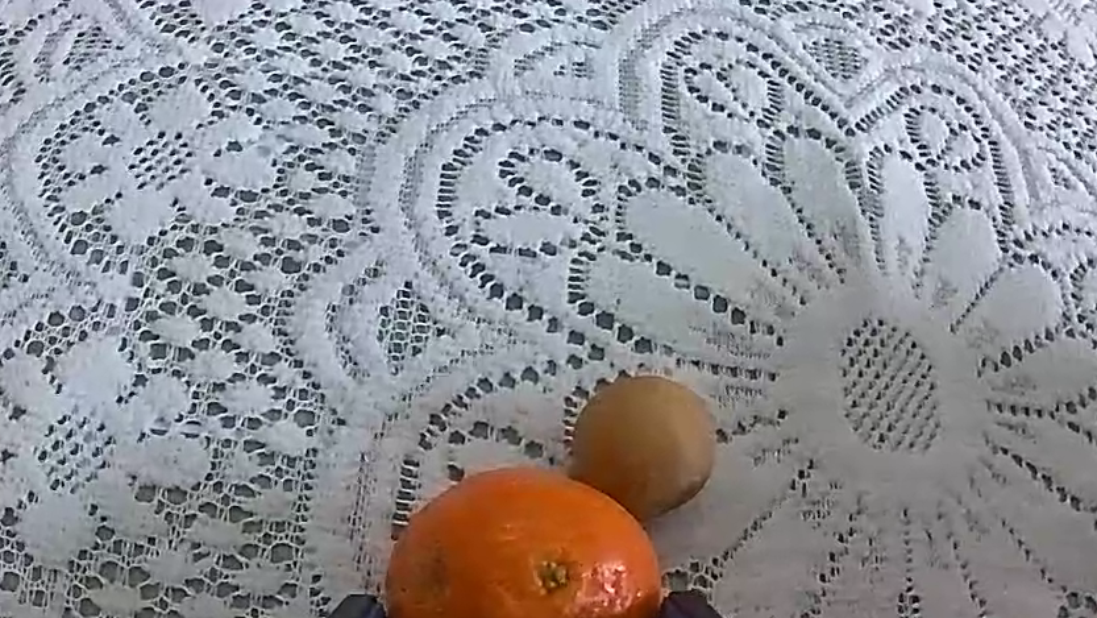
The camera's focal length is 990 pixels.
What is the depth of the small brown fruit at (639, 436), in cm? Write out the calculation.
Actual size: about 2.8 cm
Opposite edges: (586, 402), (707, 481)
Size in pixels = sqrt((707 - 586)^2 + (481 - 402)^2) = 145 px
Distance = focal length * actual size / size in pixels = 990 * 2.8 / 145 = 19.1 cm
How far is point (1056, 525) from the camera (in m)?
0.214
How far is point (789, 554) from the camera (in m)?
0.199
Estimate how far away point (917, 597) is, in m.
0.198
